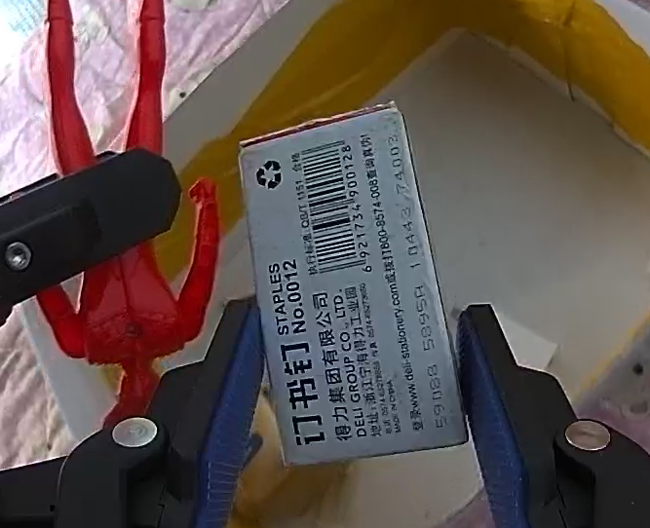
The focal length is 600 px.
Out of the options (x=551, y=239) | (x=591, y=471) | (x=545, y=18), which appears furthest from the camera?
(x=551, y=239)

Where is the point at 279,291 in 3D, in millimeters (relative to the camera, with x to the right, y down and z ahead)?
(-9, 6, 120)

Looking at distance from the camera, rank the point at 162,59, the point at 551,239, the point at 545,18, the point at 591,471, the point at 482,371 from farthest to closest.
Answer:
the point at 551,239 → the point at 545,18 → the point at 162,59 → the point at 482,371 → the point at 591,471

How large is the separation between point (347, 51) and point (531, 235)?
146mm

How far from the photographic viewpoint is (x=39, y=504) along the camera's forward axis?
0.07 metres

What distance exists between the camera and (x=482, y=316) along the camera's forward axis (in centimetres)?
11.3

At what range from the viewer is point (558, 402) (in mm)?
90

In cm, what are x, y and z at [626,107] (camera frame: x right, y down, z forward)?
(15.7, -7.7, 27.8)

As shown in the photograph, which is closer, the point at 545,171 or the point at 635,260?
the point at 635,260

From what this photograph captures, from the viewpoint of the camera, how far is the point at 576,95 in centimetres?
31.7

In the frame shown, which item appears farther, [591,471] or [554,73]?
[554,73]

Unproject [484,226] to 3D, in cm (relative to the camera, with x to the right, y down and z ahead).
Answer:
(8.9, -2.0, 32.7)

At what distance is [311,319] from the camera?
0.384 ft

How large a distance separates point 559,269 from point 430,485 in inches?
5.25

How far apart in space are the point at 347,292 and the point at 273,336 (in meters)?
0.02

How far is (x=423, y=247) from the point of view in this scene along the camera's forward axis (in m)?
0.11

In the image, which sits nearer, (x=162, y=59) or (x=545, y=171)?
(x=162, y=59)

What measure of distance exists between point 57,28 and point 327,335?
90 mm

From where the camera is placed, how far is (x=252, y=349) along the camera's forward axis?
0.11m

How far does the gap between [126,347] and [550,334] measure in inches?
9.18

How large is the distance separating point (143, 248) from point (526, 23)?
0.25 meters

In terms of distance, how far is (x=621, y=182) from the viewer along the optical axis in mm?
301

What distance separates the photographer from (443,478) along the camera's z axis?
0.30 m
